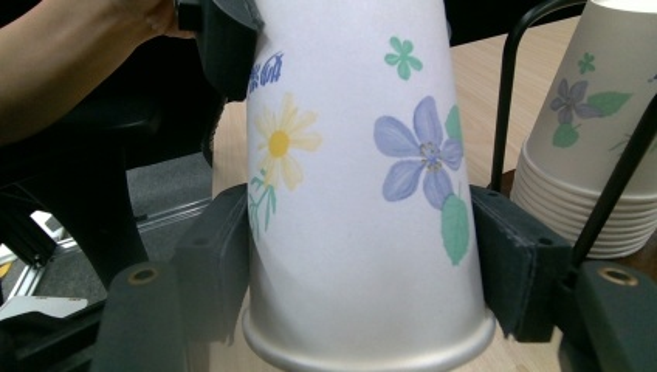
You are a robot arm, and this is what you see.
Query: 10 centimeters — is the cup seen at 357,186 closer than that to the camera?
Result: yes
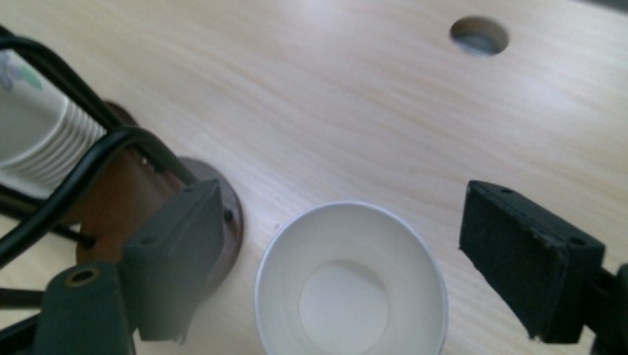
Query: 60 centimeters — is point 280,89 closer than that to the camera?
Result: yes
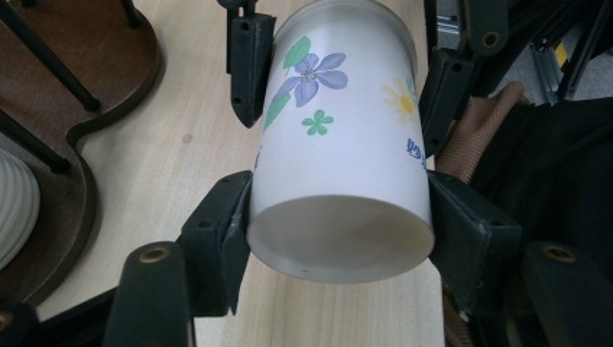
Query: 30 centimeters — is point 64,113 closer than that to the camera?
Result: yes
